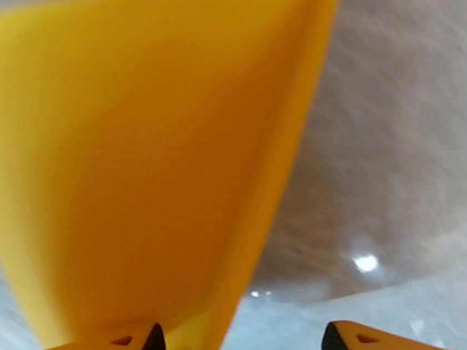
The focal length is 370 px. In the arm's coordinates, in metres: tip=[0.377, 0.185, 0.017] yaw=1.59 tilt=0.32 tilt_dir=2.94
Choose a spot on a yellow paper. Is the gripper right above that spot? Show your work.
Yellow paper: at (129, 122)
Spot straight below the gripper: (241, 306)
Offset right in the image: about -0.026 m
Offset up in the image: about 0.055 m
Image right, in the arm's axes = (cos(yaw), sin(yaw)) = (cos(1.59), sin(1.59)) = (-0.019, 1.000)
Image up, in the arm's axes = (-sin(yaw), cos(yaw)) = (-1.000, -0.019)
Move = offset right * image right + offset up * image up = -0.026 * (-0.019, 1.000) + 0.055 * (-1.000, -0.019) = (-0.055, -0.027) m
Target = tip + move = (0.377, 0.185) + (-0.055, -0.027) = (0.322, 0.158) m
Distance to move = sqrt((-0.055)^2 + (-0.027)^2) = 0.061 m
Lined up (within 0.02 m)? 0.061 >= 0.02, so no
